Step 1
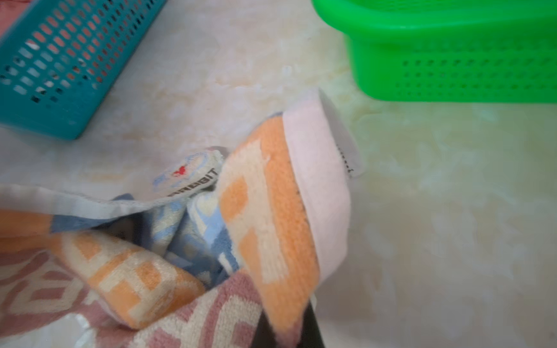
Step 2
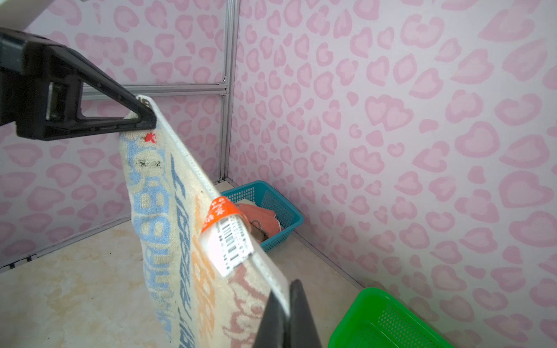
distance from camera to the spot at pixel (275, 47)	704 mm
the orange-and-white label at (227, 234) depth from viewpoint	108 mm
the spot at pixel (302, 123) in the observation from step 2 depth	713 mm
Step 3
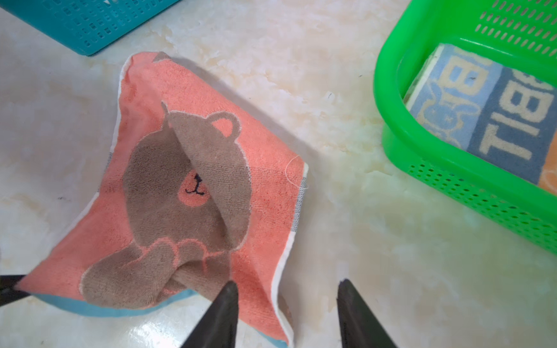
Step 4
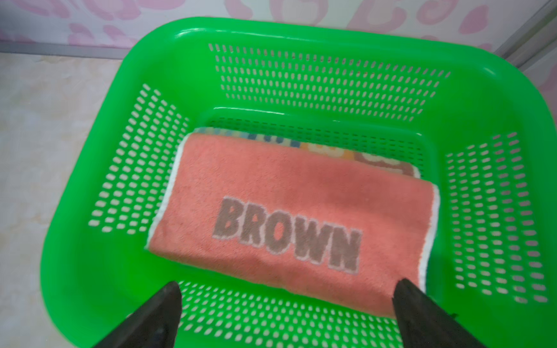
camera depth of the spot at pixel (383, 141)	267 mm
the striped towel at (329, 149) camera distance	245 mm
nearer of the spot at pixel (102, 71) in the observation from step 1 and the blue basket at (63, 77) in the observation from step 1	the blue basket at (63, 77) in the observation from step 1
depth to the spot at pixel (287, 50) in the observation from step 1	254 mm
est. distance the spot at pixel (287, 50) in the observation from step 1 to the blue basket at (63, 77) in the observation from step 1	261 mm
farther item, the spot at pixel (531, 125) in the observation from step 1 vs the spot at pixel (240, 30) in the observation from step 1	the spot at pixel (240, 30) in the observation from step 1
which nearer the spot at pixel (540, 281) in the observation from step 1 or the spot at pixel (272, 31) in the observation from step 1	the spot at pixel (540, 281) in the observation from step 1
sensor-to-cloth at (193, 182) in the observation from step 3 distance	220 mm
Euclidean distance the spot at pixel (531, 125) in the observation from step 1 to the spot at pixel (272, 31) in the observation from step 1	270 mm
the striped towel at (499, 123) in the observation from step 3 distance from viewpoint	206 mm
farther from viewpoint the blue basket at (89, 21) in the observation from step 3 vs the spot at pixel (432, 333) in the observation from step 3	the blue basket at (89, 21) in the observation from step 3
